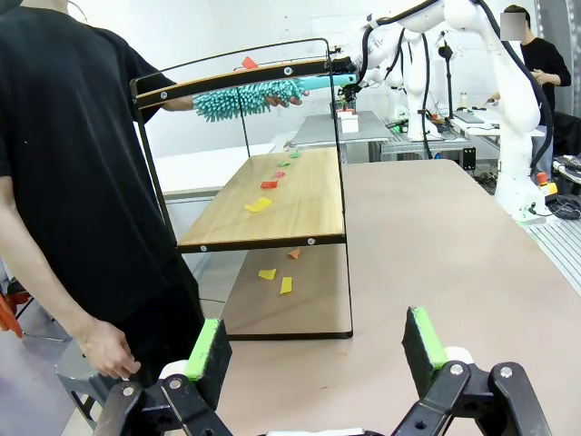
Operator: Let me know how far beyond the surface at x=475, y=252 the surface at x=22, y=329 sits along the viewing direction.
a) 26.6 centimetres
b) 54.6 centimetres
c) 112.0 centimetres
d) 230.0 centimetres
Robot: c
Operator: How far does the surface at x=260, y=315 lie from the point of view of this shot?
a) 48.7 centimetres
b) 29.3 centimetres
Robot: a
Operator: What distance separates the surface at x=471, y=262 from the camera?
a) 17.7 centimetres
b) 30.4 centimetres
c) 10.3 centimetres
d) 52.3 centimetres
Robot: d
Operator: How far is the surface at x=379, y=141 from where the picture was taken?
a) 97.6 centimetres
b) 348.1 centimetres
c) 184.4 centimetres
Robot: c
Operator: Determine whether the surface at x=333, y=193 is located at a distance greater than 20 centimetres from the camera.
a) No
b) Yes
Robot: b
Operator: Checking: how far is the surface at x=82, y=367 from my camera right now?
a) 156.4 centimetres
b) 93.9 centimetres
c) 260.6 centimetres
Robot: b
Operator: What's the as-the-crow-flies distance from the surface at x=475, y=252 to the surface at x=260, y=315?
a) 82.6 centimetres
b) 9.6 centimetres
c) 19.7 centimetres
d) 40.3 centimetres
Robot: d
